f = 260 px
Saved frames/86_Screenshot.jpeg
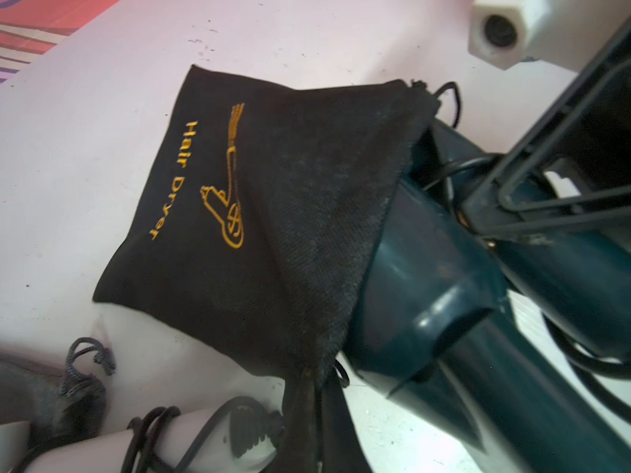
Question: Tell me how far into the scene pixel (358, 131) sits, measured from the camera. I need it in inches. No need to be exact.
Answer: 4

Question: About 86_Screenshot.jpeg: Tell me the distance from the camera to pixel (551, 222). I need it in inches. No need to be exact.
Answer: 4

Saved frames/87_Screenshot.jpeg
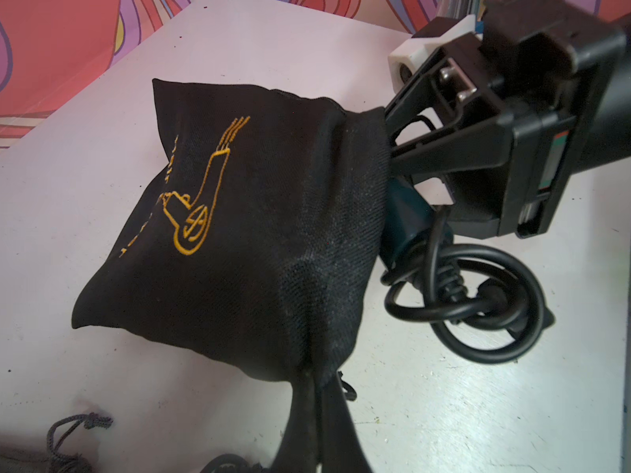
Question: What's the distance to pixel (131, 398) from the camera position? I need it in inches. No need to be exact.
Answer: 9

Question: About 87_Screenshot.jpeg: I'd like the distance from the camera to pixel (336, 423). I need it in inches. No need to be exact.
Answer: 3

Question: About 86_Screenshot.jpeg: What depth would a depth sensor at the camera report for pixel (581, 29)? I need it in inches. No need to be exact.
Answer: 5

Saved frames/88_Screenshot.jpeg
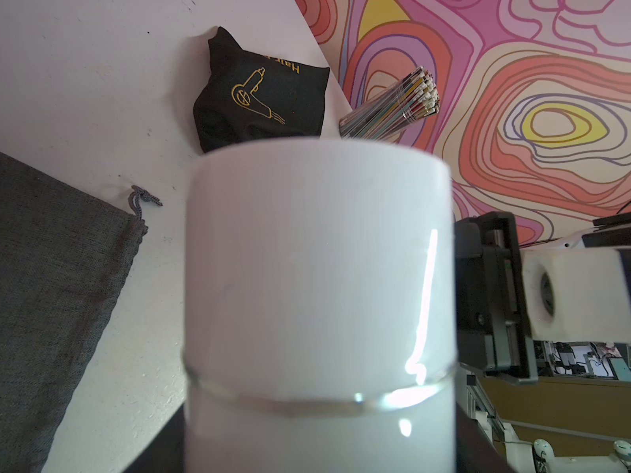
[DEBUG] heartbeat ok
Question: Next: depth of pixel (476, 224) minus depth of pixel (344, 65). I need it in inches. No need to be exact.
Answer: -19

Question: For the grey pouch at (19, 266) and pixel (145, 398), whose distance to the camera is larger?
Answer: pixel (145, 398)

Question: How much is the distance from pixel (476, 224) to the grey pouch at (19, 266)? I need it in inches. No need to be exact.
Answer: 12

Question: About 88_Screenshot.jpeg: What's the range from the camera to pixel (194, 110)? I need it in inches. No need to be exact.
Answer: 12

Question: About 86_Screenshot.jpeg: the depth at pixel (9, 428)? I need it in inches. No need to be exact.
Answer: 6

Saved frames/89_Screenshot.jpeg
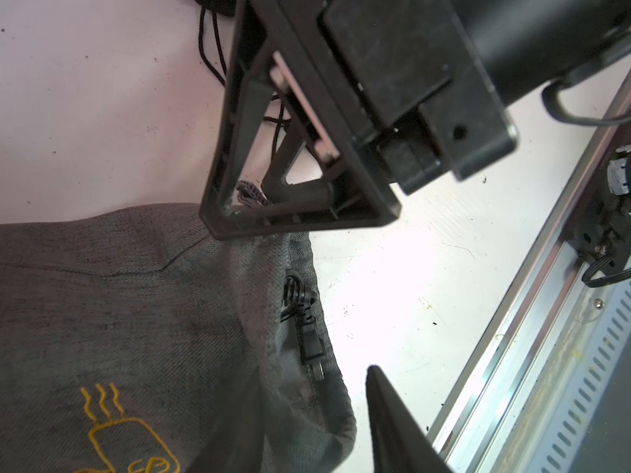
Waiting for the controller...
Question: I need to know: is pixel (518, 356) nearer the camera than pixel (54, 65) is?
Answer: No

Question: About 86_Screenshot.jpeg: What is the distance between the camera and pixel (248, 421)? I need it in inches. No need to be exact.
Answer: 6

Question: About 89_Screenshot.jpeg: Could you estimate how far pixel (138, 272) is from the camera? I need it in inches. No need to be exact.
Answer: 7

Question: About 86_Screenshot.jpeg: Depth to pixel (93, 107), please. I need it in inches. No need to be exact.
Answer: 12

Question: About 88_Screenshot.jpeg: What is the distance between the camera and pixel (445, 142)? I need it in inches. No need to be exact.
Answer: 26

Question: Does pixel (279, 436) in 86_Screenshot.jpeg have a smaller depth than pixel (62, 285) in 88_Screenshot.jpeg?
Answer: Yes

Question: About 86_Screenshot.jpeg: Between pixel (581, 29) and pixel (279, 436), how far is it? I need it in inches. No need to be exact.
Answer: 10

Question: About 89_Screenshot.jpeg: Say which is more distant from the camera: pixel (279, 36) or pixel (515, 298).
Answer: pixel (515, 298)

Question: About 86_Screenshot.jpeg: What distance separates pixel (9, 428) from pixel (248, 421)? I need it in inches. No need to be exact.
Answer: 6

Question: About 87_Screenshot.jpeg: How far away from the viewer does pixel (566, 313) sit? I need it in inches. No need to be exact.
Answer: 9

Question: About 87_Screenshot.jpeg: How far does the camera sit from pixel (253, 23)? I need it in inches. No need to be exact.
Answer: 18

